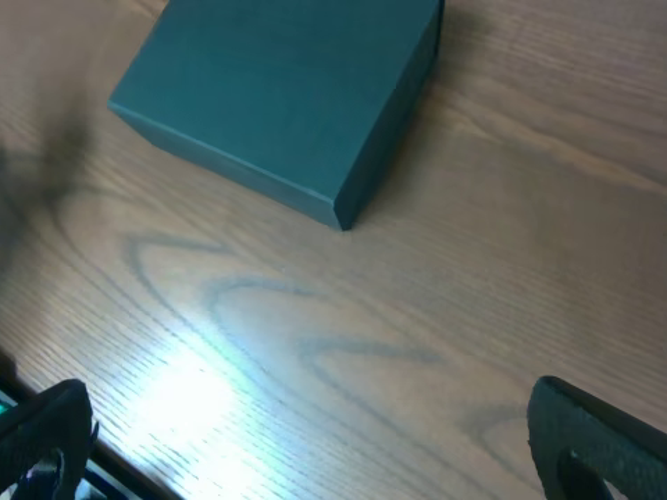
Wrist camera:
If I'm looking through this camera, how far away is pixel 311,210?
[a] 53.0 cm
[b] 35.4 cm
b

Please verify whether the lens is less than 20 cm from pixel 644,177.
[a] No
[b] Yes
a

In this picture, how far from the camera is pixel 352,475?
[a] 34.6 cm
[b] 3.5 cm
[c] 16.1 cm
[d] 7.5 cm
a

From where this photo was taken, how far away is pixel 516,477?
[a] 64.8 cm
[b] 33.0 cm
b

Tell me how far into the scene pixel 245,143 sits, measured from the camera.
[a] 31.5 cm
[b] 54.3 cm
a

From where this photo was taken, how far away is pixel 356,457?
[a] 34.8 cm
[b] 59.4 cm
a

